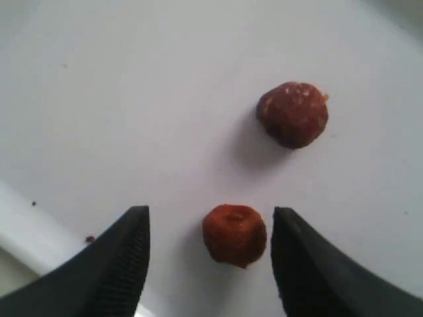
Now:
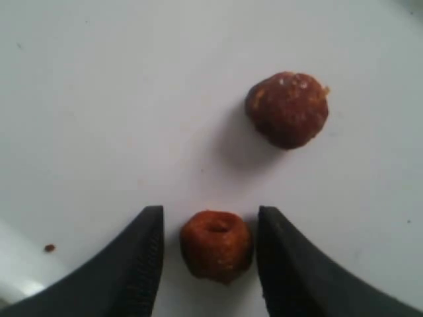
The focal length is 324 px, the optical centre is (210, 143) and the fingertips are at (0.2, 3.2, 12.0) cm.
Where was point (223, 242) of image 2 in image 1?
[239, 229]
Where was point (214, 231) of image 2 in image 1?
[231, 220]
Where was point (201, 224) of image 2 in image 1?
[221, 215]
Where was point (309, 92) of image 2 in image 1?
[311, 99]
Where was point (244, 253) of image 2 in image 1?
[259, 239]
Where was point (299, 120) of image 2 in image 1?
[303, 123]
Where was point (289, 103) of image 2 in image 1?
[294, 108]
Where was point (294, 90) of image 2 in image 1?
[298, 97]
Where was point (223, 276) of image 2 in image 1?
[241, 260]
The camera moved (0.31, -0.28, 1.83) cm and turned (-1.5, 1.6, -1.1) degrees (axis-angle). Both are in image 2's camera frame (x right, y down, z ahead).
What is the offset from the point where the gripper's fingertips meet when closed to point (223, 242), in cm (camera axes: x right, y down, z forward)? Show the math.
In image 1: (239, 229)
Lens distortion: small
Corrected for the turn = (239, 229) rotated by (1.5, -1.6, 1.1) degrees = (228, 220)
Parallax in y = 220 - 242 = -22 px
Pixels from centre = 220 - 143 = 77 px
Depth = (focal length * move down - pixels from centre * move ahead) / parallax = (324 * (-0.28) - 77 * 1.83) / (-22) = (-90.72 - 140.91) / (-22) = -231.63 / (-22) = 10.5 cm
Right of the camera = (x - centre x) * depth / focal length = (223 - 210) * 10.5 / 324 = 0.4 cm
Down from the camera = (y - centre y) * depth / focal length = (242 - 143) * 10.5 / 324 = 3.2 cm
Offset = (right, down, depth) - fingertips = (0.4, 3.2, 10.5) - (0.2, 3.2, 12.0) = (0.2, 0.0, -1.5) cm
If I closed now, would that point be between the fingertips? yes
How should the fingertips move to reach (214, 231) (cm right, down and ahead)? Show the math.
In image 1: (231, 220)
Lens distortion: small
Corrected for the turn = (231, 220) rotated by (1.5, -1.6, 1.1) degrees = (220, 211)
Parallax in y = 211 - 231 = -20 px
Pixels from centre = 211 - 143 = 68 px
Depth = (focal length * move down - pixels from centre * move ahead) / parallax = (324 * (-0.28) - 68 * 1.83) / (-20) = (-90.72 - 124.44) / (-20) = -215.16 / (-20) = 10.8 cm
Right of the camera = (x - centre x) * depth / focal length = (214 - 210) * 10.8 / 324 = 0.1 cm
Down from the camera = (y - centre y) * depth / focal length = (231 - 143) * 10.8 / 324 = 2.9 cm
Offset = (right, down, depth) - fingertips = (0.1, 2.9, 10.8) - (0.2, 3.2, 12.0) = (-0.1, -0.3, -1.2) cm
If I closed now, would that point be between the fingertips? yes
